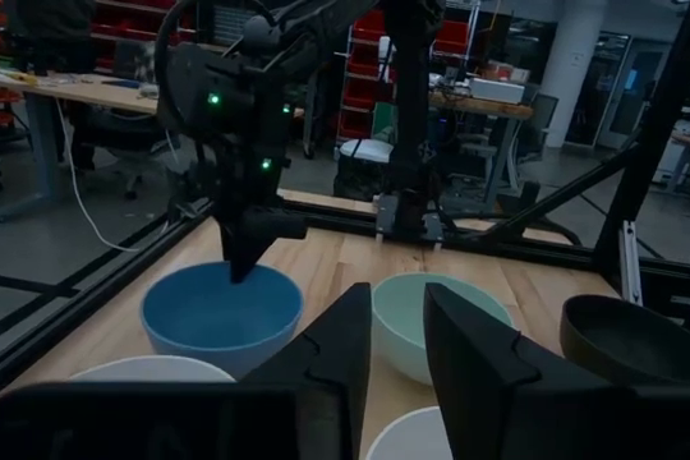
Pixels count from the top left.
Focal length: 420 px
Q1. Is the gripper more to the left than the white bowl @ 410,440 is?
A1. yes

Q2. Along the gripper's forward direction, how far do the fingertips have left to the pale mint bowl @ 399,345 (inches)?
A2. around 9 inches

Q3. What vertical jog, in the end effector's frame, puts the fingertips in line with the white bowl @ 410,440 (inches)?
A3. down: 7 inches

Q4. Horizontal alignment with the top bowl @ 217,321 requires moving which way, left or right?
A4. left

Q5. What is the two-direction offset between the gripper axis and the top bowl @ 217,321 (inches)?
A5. left: 7 inches, then down: 8 inches

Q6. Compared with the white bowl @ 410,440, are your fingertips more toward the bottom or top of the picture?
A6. top

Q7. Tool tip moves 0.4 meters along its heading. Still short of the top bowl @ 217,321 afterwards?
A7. no

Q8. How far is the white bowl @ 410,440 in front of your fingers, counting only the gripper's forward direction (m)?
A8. around 0.13 meters

